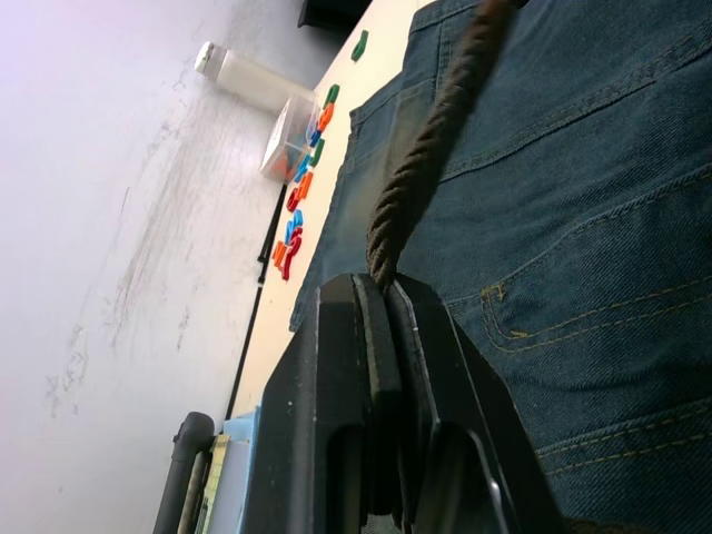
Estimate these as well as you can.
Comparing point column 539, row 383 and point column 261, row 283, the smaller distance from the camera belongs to point column 539, row 383.
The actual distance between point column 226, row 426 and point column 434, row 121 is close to 61 cm.
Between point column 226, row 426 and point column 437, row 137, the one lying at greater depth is point column 226, row 426.
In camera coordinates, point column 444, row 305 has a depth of 8 cm.
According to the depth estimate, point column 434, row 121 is 9 cm from the camera.
